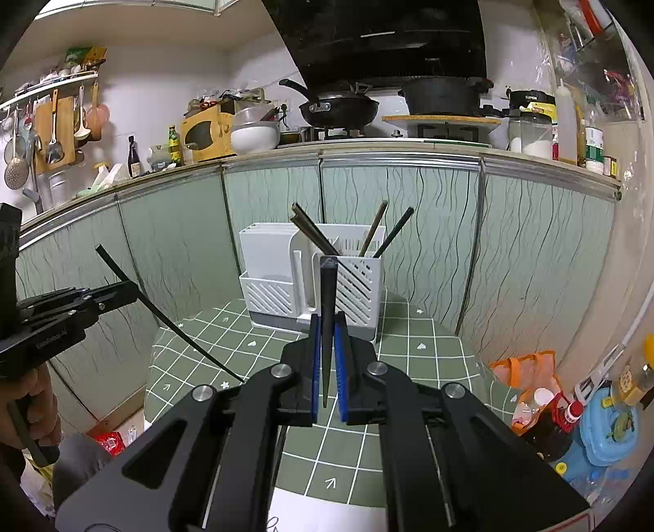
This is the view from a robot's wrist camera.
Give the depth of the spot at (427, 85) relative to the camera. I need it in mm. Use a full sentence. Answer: The spot at (427, 85) sits 627 mm from the camera.
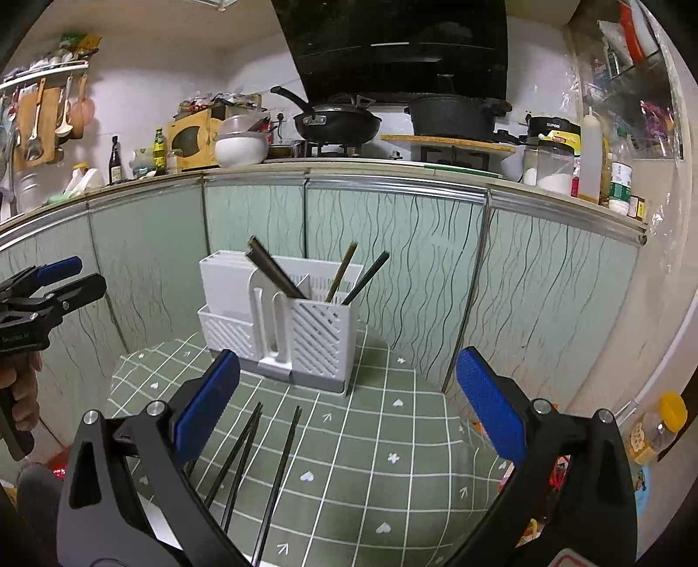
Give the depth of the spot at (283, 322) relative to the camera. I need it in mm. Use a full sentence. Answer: The spot at (283, 322) sits 350 mm from the camera.
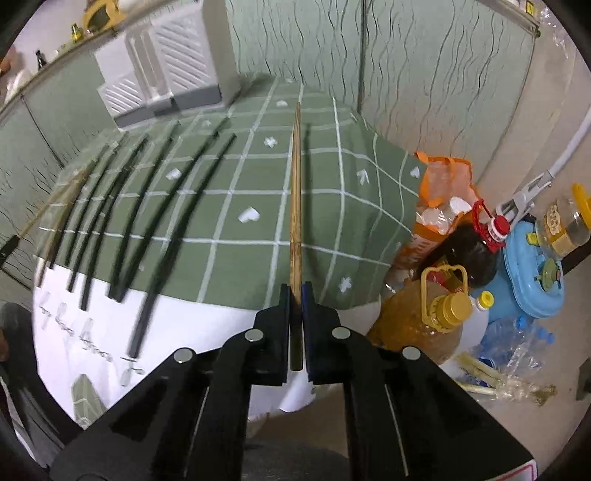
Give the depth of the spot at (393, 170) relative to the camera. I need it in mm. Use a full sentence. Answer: The spot at (393, 170) sits 236 mm from the camera.
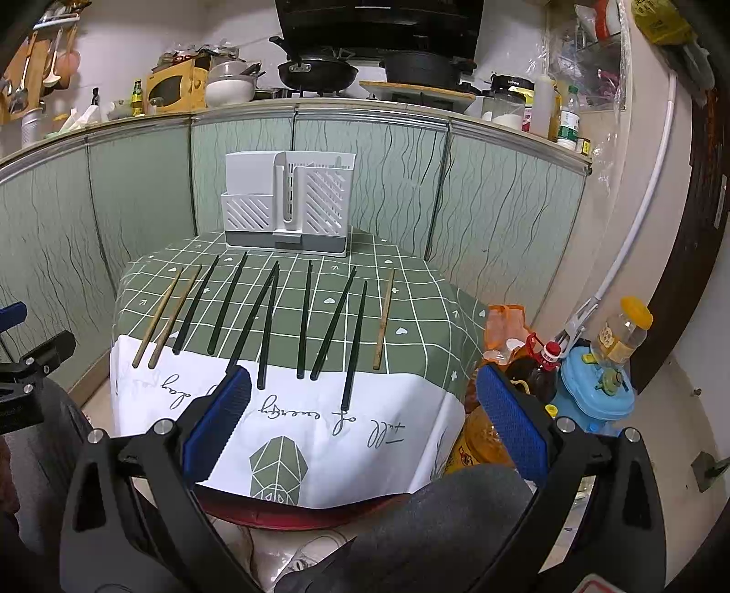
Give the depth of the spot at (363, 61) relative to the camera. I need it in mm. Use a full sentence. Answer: The spot at (363, 61) sits 999 mm from the camera.
